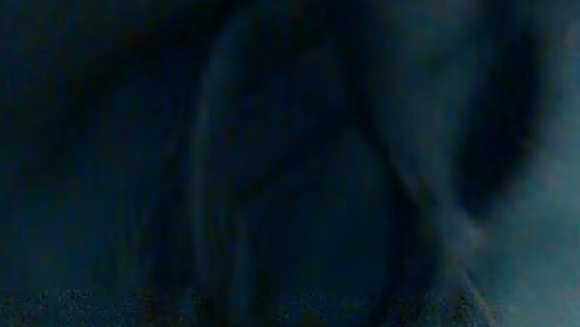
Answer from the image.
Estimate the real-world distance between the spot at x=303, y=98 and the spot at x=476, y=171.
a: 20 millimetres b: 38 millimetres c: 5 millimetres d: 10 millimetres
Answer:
b
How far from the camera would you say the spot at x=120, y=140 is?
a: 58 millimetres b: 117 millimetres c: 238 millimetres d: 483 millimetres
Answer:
b
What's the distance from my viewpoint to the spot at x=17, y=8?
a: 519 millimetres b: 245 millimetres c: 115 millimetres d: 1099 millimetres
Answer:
c
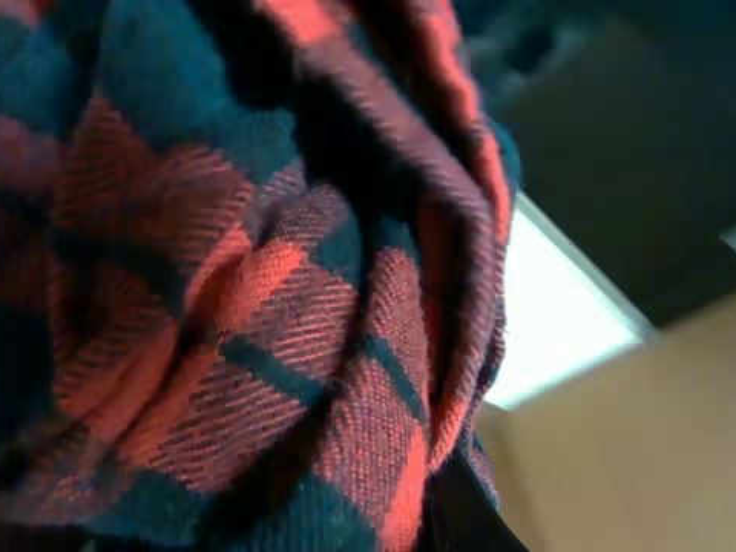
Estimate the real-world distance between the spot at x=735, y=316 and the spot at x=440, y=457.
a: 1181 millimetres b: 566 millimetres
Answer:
a
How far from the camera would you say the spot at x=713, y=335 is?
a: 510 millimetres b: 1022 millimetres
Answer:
b
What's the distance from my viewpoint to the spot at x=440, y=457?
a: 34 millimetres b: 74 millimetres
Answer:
b
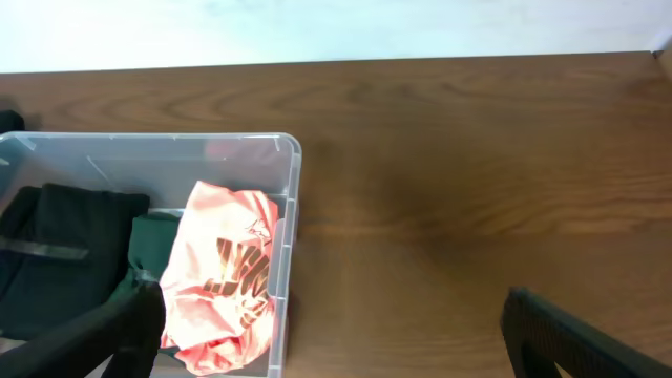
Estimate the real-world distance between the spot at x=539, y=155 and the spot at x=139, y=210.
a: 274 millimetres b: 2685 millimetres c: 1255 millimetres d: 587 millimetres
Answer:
d
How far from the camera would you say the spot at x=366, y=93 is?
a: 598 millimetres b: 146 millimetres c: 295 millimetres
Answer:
a
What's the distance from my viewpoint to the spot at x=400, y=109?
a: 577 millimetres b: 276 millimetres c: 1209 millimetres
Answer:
a
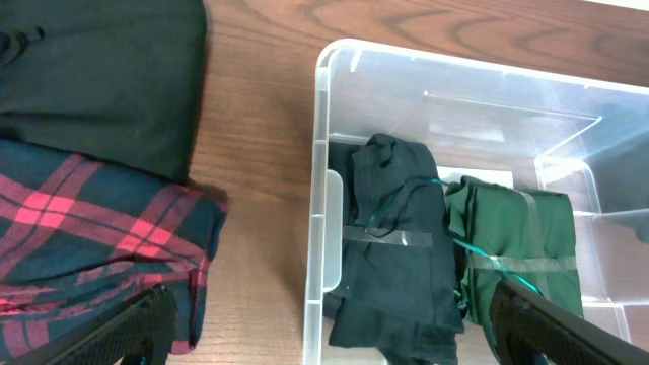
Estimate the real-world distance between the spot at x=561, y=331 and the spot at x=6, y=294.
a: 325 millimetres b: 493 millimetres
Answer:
a
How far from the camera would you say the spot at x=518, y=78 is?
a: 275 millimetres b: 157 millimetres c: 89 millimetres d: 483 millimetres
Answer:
a
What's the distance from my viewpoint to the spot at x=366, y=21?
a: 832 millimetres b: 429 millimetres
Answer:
b
